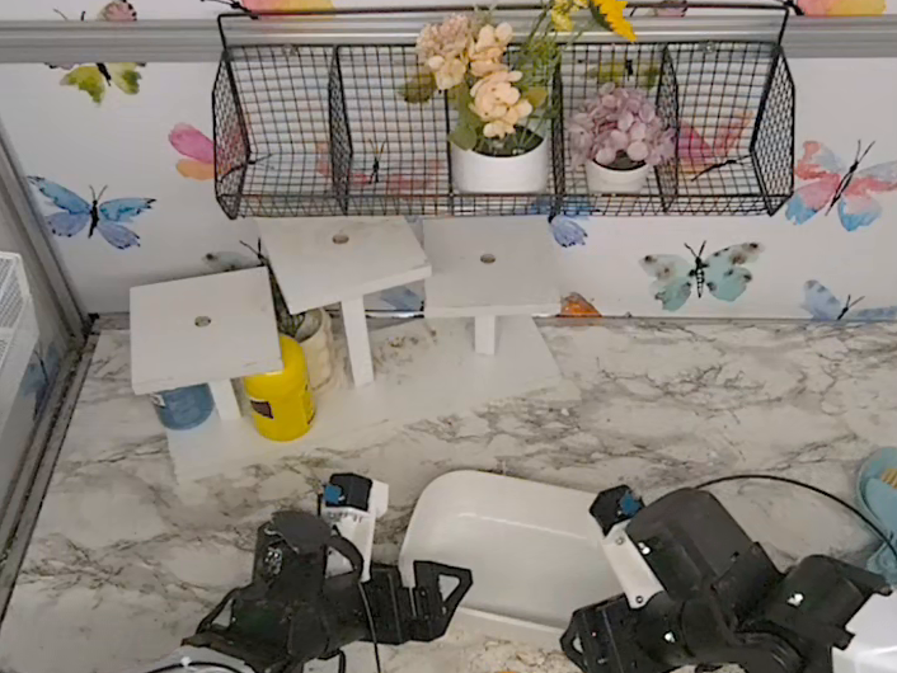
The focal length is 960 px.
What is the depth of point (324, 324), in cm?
111.5
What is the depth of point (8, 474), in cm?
115.0
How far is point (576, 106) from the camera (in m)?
0.909
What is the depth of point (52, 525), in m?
1.054
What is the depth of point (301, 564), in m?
0.726
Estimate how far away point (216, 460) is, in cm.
109.8
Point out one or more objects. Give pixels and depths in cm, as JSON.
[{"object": "yellow bottle", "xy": [280, 400], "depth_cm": 103.4}, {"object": "white pot peach flowers", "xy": [499, 146], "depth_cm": 94.7}, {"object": "white pot purple flowers", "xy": [618, 133], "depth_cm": 88.7}, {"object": "blue cup", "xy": [191, 406], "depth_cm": 107.8}, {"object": "glass jar behind bottle", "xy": [322, 332], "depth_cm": 110.6}, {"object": "white tiered stand", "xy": [219, 335], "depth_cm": 101.2}]
